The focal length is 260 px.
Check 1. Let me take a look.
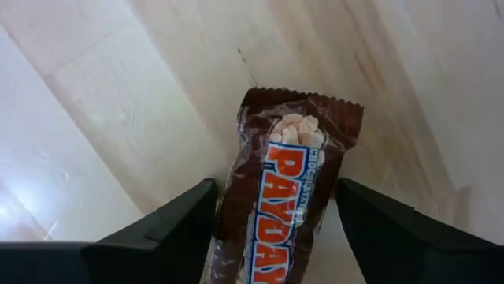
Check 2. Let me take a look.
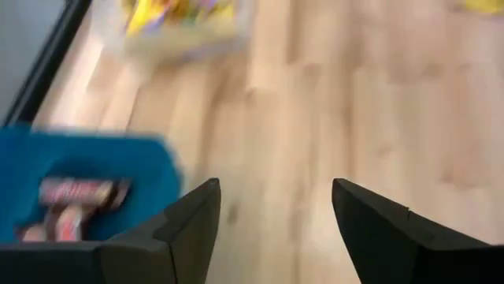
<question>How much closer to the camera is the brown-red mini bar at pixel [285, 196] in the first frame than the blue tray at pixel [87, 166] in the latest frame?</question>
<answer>21.3cm.</answer>
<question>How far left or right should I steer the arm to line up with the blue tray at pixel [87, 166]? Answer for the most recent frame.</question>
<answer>20.5cm to the left.</answer>
